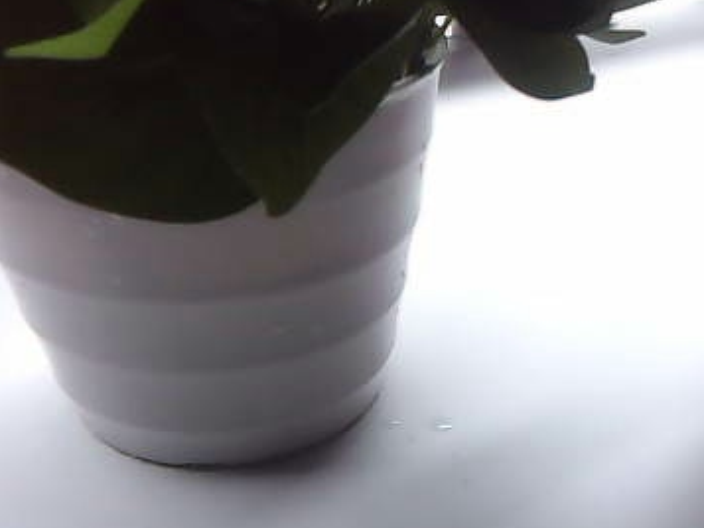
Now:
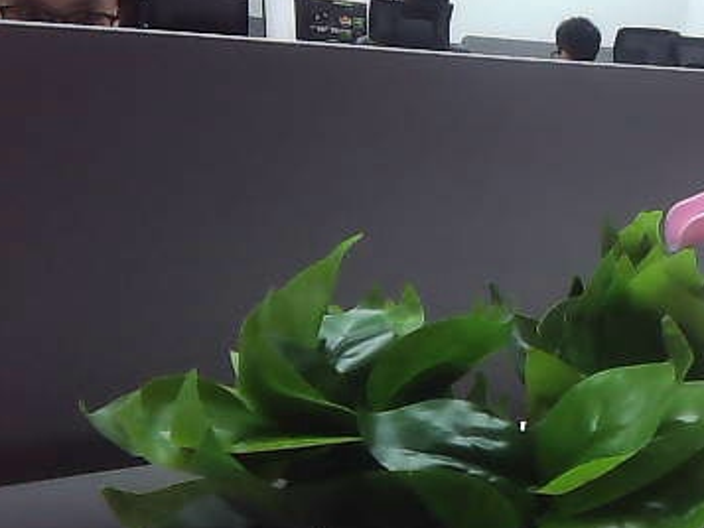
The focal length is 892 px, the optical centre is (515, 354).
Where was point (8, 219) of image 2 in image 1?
out of view
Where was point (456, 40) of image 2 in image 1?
out of view
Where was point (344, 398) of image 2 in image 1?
out of view
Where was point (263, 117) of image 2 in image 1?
out of view
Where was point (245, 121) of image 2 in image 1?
out of view
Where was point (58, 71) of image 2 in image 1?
out of view
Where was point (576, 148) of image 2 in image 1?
out of view
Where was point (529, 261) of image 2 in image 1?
out of view
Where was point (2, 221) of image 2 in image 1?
out of view
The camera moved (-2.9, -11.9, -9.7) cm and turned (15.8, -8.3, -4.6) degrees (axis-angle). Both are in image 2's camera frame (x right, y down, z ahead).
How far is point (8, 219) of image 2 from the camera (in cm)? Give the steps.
Same point in image 1: out of view, so can't triangulate
Estimated depth ≈ 59.2 cm
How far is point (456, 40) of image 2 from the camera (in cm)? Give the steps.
Same point in image 1: out of view, so can't triangulate
Estimated depth ≈ 371.1 cm
